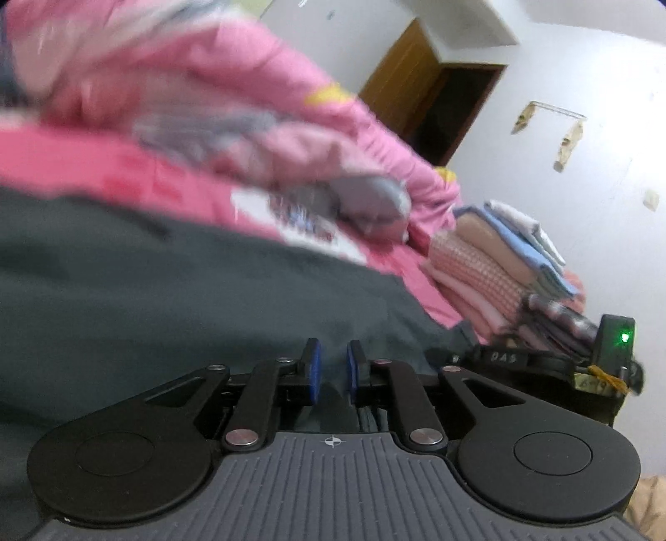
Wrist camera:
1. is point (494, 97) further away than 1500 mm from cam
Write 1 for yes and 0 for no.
1
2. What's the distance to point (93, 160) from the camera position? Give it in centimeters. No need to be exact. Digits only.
26
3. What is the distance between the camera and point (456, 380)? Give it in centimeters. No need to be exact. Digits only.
8
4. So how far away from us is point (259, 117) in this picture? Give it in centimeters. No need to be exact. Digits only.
47
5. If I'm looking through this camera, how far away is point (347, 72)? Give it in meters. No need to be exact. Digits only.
2.26
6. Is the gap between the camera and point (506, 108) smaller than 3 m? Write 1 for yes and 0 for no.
1
